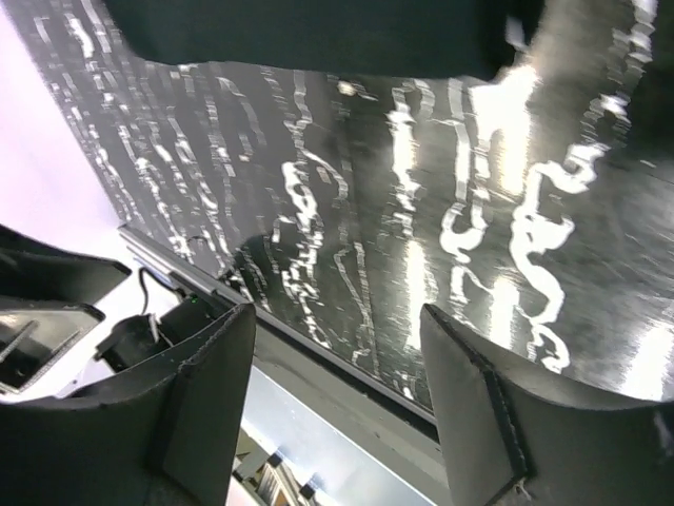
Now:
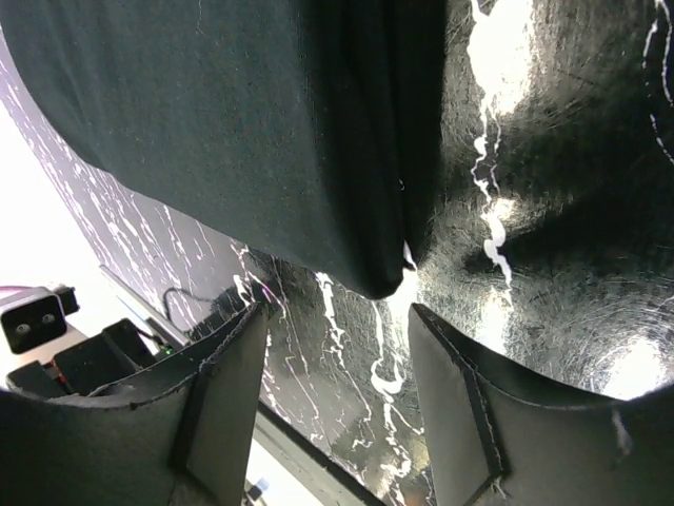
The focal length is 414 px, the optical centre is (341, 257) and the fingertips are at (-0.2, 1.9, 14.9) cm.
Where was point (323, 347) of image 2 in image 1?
[385, 217]
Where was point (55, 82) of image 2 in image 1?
out of view
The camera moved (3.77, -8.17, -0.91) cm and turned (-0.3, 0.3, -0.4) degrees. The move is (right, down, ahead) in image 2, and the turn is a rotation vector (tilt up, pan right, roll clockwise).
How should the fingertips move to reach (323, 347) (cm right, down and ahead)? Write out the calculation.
Same point in image 1: (385, 217)
Lens distortion: small
With the camera's turn undone = (385, 217) rotated by (0.3, -0.3, 0.4) degrees = (383, 215)
Shift in y = 215 - 347 = -132 px
Pixels from centre = 215 - 257 = -42 px
Depth = (focal length * move down - pixels from centre * move ahead) / shift = (414 * (-8.17) - (-42) * (-0.91)) / (-132) = (-3382.38 - 38.22) / (-132) = -3420.6 / (-132) = 25.9 cm
Right of the camera = (x - centre x) * depth / focal length = (323 - 341) * 25.9 / 414 = -1.1 cm
Down from the camera = (y - centre y) * depth / focal length = (347 - 257) * 25.9 / 414 = 5.6 cm
Offset = (right, down, depth) - fingertips = (-1.1, 5.6, 25.9) - (-0.2, 1.9, 14.9) = (-0.9, 3.7, 11.0) cm
Between the fingers? no
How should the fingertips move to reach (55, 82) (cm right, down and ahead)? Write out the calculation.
Same point in image 1: out of view, so can't triangulate
Estimated depth ~ 23.7 cm
Right of the camera ~ -16.6 cm
Down from the camera ~ -10.2 cm
Offset = (right, down, depth) - fingertips = (-16.6, -10.2, 23.7) - (-0.2, 1.9, 14.9) = (-16.4, -12.1, 8.8) cm
Between the fingers? no
